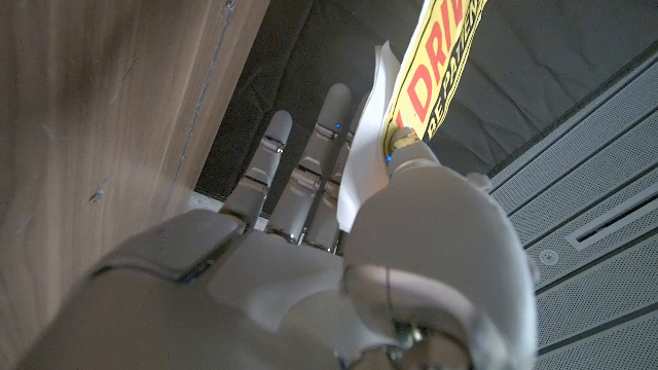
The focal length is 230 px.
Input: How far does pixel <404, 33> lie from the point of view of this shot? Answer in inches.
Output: ~21.6 inches
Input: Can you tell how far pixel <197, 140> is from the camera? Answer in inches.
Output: ~17.8 inches
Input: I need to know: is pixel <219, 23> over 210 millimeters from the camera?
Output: Yes
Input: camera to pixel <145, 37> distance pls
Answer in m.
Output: ~0.159 meters
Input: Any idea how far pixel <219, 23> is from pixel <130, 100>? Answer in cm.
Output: ~14.7 centimeters
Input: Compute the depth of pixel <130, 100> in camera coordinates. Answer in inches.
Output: ~7.0 inches
